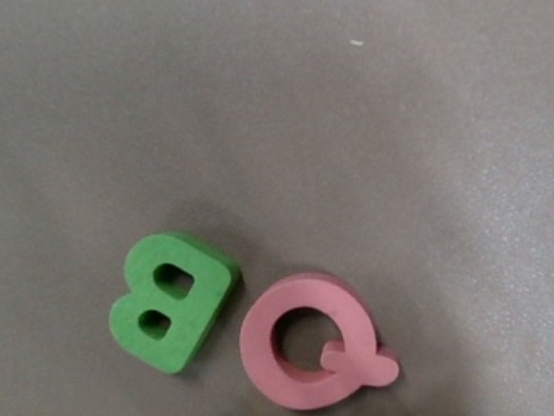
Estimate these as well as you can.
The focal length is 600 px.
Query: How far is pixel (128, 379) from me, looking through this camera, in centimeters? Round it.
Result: About 16 centimeters.
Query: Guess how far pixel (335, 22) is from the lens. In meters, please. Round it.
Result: About 0.15 meters.
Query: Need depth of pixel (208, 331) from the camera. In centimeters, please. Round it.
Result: About 16 centimeters.
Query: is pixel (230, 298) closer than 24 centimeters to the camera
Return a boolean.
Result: True
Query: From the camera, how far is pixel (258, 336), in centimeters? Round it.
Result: About 15 centimeters.
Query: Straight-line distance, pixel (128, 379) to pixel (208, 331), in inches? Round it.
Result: About 1 inch.
